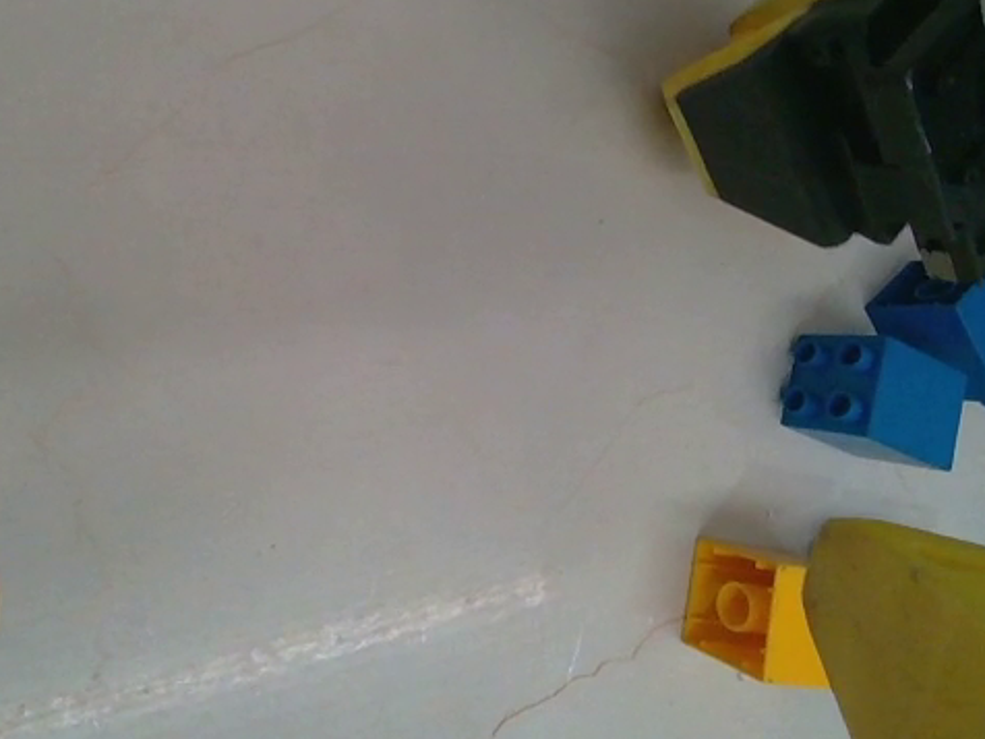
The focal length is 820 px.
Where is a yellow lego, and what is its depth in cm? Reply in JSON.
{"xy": [743, 603], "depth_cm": 23.0}
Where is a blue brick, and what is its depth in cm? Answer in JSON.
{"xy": [868, 396], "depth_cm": 24.0}
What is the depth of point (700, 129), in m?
0.218
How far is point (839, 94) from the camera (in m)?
0.188
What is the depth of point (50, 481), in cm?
18.2
